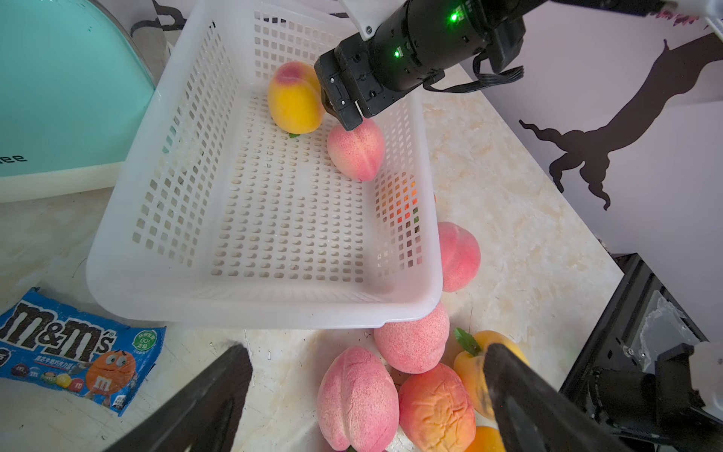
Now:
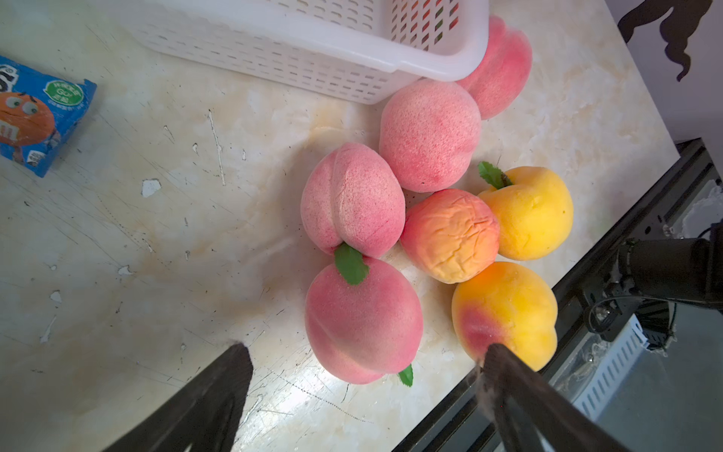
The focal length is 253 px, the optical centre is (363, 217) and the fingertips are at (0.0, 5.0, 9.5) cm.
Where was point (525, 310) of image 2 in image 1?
out of view
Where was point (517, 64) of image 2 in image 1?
[469, 263]
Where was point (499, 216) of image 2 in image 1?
[473, 390]
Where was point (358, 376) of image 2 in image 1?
out of view
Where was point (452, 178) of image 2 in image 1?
[431, 366]
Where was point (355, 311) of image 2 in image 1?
out of view
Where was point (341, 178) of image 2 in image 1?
[349, 396]
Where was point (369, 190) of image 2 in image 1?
[370, 406]
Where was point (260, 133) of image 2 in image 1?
[281, 333]
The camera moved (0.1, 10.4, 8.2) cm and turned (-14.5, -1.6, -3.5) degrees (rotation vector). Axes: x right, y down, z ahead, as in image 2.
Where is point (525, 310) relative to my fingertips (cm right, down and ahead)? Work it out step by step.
In image 1: out of view, so can't triangulate
Estimated depth: about 17.7 cm
Right of the camera: about 11.3 cm
Down from the camera: about 6.2 cm
From the fingertips = (right, down, depth) - fingertips = (11.3, 6.2, 17.7) - (0.0, 5.0, 9.5) = (11.3, 1.2, 8.2) cm
Between the fingers? no
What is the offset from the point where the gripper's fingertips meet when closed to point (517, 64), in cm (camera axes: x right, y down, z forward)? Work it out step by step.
In image 1: (469, 263)
Lens distortion: small, but non-square pixels can throw off triangulation
Estimated depth: about 21.6 cm
Right of the camera: about 13.1 cm
Down from the camera: about -12.3 cm
From the fingertips = (right, down, depth) - fingertips = (13.1, -12.3, 21.6) - (0.0, 5.0, 9.5) = (13.1, -17.3, 12.1) cm
Between the fingers? no
